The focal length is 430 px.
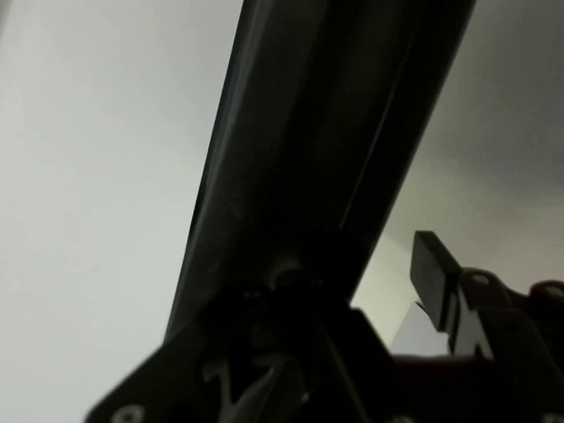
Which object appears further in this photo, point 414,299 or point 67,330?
point 67,330

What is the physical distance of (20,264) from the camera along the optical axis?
0.61 m

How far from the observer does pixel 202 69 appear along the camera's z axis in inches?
23.54

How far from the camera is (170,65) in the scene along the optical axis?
1.936 ft

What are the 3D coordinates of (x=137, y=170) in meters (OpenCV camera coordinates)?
(-0.205, -0.059, 0.615)

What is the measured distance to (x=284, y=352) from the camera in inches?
4.78

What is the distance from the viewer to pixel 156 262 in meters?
0.65

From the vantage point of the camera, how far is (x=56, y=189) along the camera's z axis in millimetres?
601

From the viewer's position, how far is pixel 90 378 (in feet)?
2.18

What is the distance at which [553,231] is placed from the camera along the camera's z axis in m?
0.39

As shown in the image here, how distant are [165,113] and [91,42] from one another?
12.5 cm

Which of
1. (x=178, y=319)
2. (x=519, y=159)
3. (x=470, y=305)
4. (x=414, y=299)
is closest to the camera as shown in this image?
(x=470, y=305)

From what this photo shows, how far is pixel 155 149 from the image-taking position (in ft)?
2.01

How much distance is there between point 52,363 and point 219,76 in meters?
0.49

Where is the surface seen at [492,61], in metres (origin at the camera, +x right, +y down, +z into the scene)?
(0.205, -0.146, 0.417)

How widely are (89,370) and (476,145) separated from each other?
62.2 cm

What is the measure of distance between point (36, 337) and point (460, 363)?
0.69 m

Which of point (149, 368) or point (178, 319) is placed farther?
point (178, 319)

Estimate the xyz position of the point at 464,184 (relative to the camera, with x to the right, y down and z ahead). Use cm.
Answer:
(18.7, -2.8, 43.8)

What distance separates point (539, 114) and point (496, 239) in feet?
0.40

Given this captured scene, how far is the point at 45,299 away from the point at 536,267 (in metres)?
0.63

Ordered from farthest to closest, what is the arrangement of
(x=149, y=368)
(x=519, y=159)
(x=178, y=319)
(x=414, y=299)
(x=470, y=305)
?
(x=414, y=299) → (x=519, y=159) → (x=178, y=319) → (x=470, y=305) → (x=149, y=368)

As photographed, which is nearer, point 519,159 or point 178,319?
point 178,319
